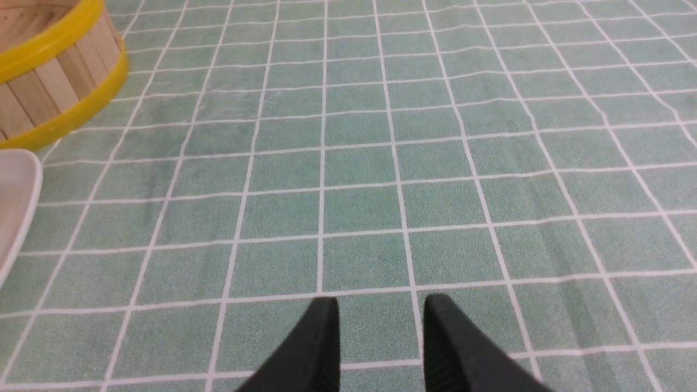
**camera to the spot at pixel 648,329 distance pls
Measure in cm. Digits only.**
23

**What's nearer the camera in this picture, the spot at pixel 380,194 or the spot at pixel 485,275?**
spot at pixel 485,275

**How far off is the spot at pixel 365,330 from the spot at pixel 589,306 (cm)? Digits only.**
11

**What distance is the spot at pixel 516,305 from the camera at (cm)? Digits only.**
24

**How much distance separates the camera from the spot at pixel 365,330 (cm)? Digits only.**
24

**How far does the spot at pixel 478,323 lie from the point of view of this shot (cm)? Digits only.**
24

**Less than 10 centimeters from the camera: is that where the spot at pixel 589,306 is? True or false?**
false

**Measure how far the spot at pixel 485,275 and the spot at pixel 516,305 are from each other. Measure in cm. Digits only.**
2

